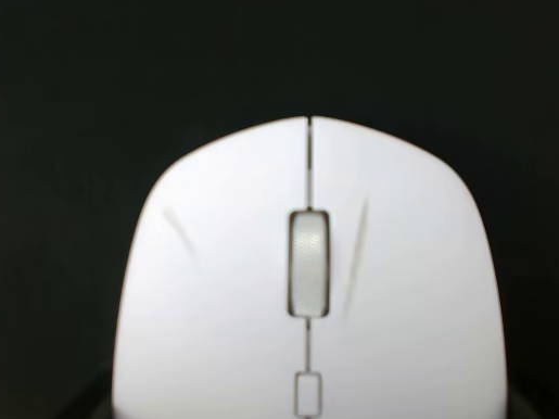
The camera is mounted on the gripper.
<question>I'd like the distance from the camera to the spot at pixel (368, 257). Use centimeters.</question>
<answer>9.8 centimetres</answer>
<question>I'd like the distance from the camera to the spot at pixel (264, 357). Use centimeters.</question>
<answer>9.5 centimetres</answer>
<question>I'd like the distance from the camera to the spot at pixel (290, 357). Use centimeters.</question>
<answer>9.5 centimetres</answer>
